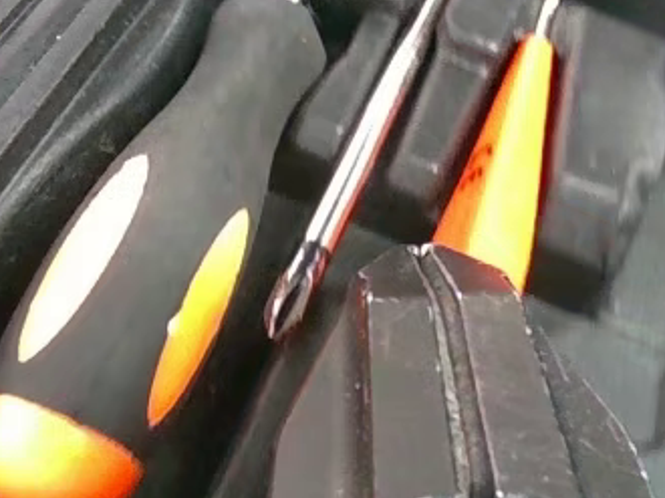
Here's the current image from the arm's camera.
Operator: distance from camera to the surface at column 520, row 117? No need to be exact. Reply in plain English.
Robot: The scene depth at the surface at column 520, row 117 is 122 millimeters.
Operator: How far into the scene is the surface at column 617, row 275, counting from the camera? No need to be exact. Reply in plain English.
Robot: Seen from the camera, the surface at column 617, row 275 lies at a depth of 132 millimeters.
Operator: please estimate depth for the surface at column 196, row 488
No need to be exact. Reply in plain English.
Robot: The distance from the camera to the surface at column 196, row 488 is 92 millimeters.
